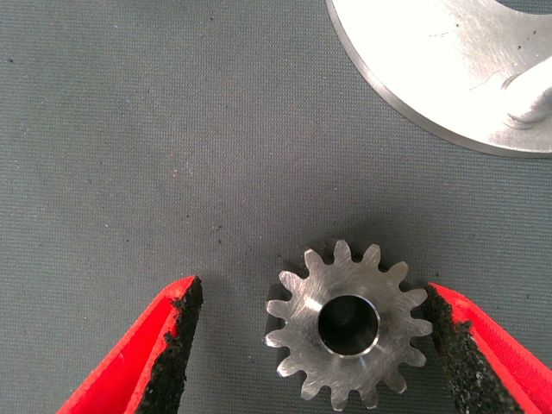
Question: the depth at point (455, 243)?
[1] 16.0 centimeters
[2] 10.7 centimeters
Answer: [2]

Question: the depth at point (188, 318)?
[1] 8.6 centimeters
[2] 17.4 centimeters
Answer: [1]

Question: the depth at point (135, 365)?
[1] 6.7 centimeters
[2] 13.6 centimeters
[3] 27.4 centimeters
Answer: [1]

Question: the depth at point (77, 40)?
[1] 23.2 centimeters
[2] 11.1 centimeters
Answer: [2]

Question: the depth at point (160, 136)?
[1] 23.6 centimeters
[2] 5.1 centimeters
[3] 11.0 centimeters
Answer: [3]

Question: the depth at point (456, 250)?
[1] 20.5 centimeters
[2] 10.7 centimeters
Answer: [2]

